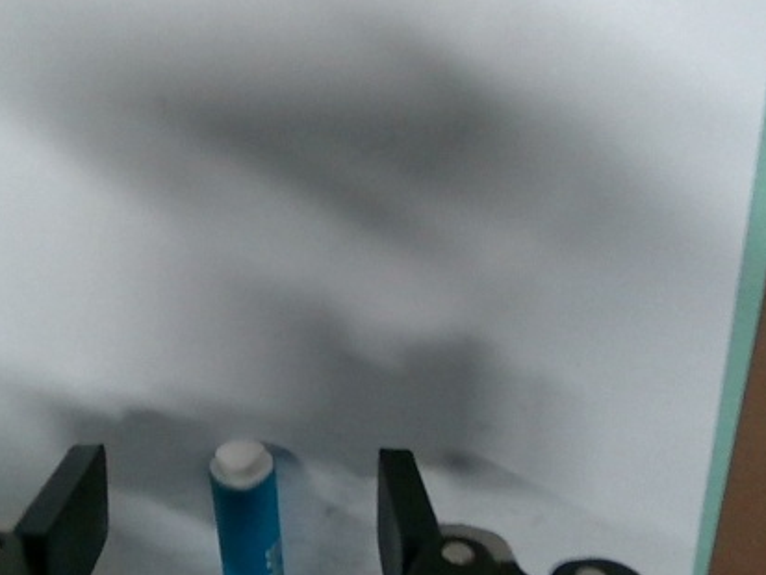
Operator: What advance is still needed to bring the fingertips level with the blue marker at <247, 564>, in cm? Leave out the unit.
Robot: 0.5
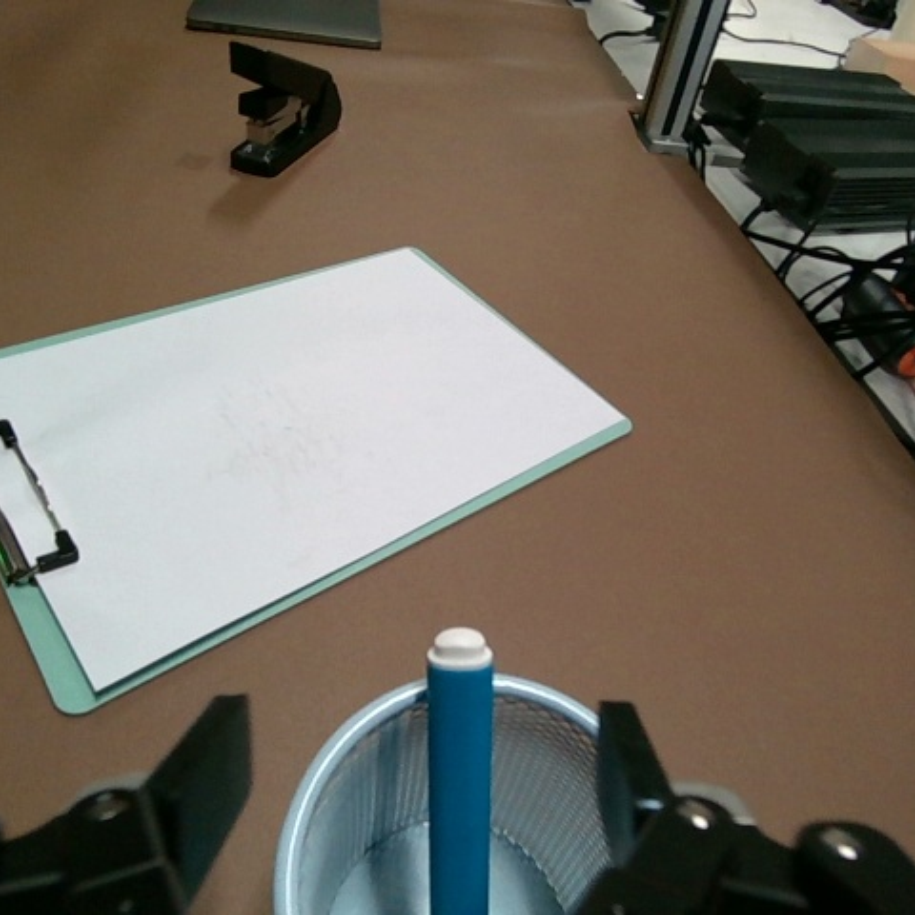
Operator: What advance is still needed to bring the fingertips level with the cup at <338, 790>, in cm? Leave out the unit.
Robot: 1.4
